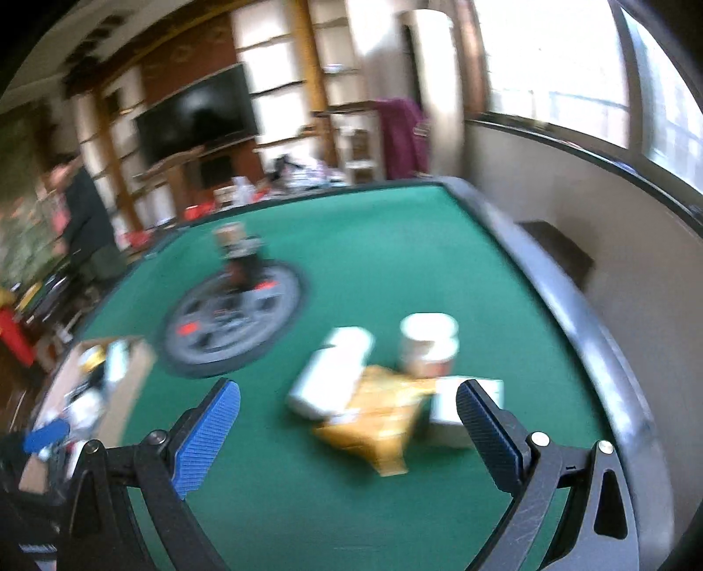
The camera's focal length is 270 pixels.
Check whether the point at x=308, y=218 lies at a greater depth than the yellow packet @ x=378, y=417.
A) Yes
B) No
A) Yes
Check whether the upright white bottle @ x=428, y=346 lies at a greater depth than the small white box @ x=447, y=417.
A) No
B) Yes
B) Yes
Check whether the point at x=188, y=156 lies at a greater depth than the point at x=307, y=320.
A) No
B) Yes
B) Yes
